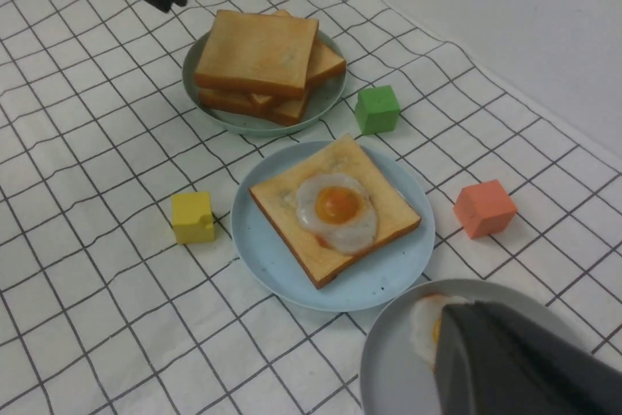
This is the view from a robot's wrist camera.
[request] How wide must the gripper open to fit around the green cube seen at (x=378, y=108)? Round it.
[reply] Around 5 cm
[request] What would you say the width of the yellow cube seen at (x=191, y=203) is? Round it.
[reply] Around 4 cm
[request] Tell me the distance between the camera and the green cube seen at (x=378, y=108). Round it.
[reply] Around 54 cm
